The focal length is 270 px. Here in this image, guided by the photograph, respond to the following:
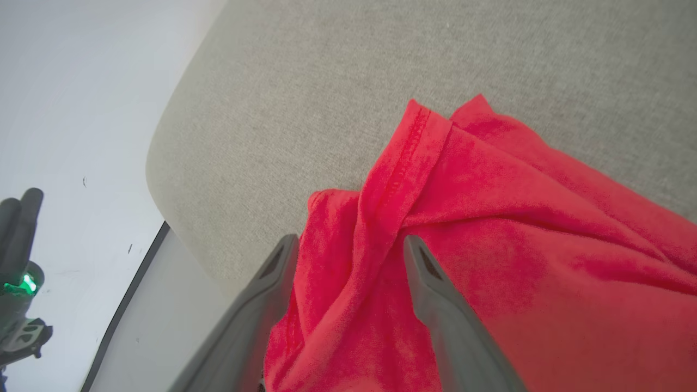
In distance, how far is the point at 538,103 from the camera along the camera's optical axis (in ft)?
0.48

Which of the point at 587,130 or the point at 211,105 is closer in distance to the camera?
the point at 587,130

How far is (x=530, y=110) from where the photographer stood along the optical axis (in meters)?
0.15

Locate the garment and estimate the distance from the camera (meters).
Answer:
(517, 217), 0.131 meters

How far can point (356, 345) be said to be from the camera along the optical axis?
0.485 ft

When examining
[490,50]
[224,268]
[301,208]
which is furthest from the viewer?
[224,268]

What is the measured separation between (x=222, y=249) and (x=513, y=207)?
0.25 m

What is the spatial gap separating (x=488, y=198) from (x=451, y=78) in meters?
0.09

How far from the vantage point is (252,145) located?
263 millimetres

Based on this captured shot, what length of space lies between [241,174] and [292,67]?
11.7 cm

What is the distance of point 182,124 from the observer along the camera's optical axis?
34.5 cm

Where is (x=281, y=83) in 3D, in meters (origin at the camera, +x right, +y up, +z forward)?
(-0.064, 0.111, 0.262)

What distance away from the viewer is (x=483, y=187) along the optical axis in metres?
0.14

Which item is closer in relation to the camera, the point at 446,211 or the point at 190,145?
the point at 446,211

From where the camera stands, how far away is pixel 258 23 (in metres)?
0.32

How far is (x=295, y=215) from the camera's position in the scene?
0.708 ft

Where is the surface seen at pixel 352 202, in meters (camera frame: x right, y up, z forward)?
(0.003, -0.004, 0.165)

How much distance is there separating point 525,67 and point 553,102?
0.03m
